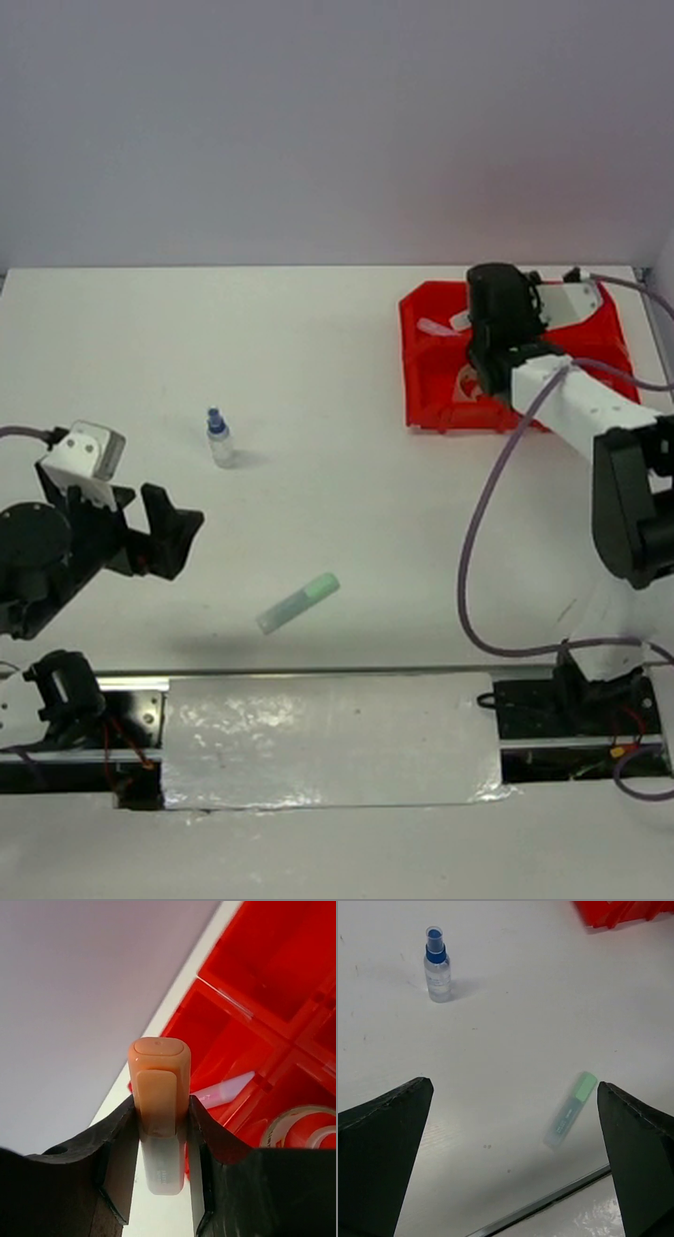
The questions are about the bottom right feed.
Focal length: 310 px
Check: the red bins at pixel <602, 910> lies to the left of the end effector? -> No
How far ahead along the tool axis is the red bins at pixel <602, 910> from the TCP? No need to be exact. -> Close to 16in.
